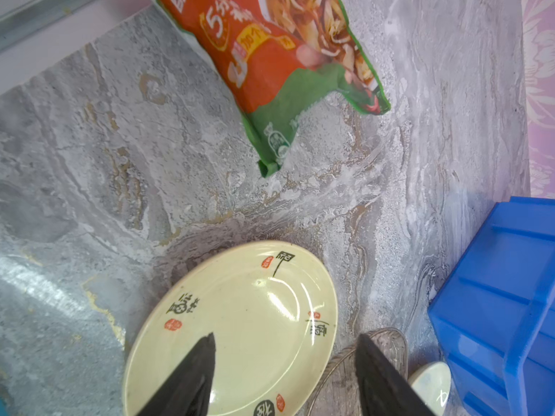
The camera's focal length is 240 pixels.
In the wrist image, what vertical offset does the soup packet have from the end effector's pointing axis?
Up by 97 mm

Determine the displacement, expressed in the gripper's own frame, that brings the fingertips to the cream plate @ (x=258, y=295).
Left by 19 mm; down by 46 mm; forward by 73 mm

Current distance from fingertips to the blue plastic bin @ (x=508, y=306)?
312 mm

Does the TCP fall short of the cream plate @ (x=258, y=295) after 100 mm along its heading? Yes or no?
No

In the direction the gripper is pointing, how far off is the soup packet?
48 mm

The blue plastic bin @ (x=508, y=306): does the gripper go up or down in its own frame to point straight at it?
Down

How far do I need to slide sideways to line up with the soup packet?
Right by 1 mm

